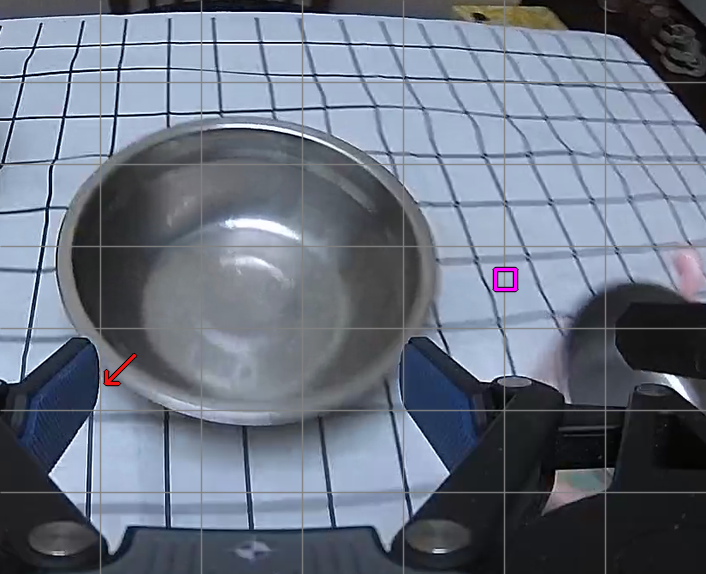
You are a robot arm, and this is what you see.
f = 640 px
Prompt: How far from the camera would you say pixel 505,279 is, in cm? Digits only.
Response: 39.5

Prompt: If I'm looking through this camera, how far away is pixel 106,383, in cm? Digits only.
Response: 30.5

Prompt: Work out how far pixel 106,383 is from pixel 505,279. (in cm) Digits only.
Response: 24.2

